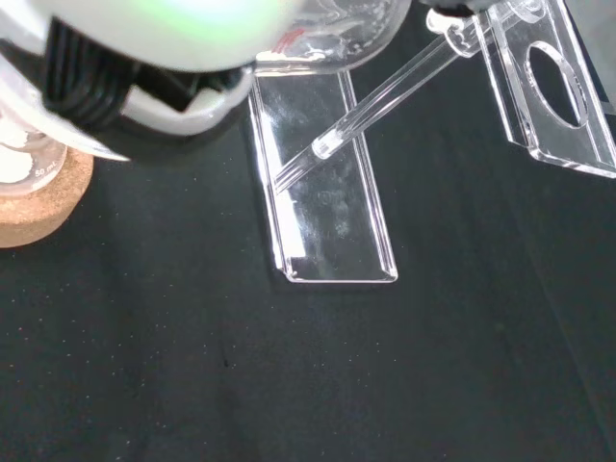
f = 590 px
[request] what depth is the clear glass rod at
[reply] 0.320 metres
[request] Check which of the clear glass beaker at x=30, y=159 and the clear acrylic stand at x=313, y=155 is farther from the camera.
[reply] the clear acrylic stand
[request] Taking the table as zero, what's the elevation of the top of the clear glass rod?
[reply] 0.129 metres
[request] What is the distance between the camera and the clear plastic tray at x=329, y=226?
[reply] 0.396 metres
